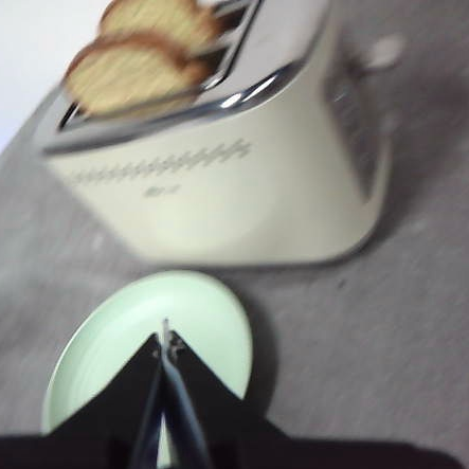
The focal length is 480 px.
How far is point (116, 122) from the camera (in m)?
0.34
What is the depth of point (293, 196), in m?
0.33
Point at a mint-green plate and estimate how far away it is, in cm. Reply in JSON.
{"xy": [202, 309], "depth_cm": 42.3}
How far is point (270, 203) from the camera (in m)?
0.34
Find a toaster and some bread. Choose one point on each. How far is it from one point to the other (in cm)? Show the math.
Toaster: at (266, 172), depth ≈ 31.4 cm
Bread: at (118, 73), depth ≈ 32.8 cm
Difference in the image plane ≈ 12.1 cm
Depth difference = 32.8 − 31.4 = 1.4 cm
Distance = √(difference in the image plane² + depth difference²) = √(12.1² + 1.4²) = 12.2 cm
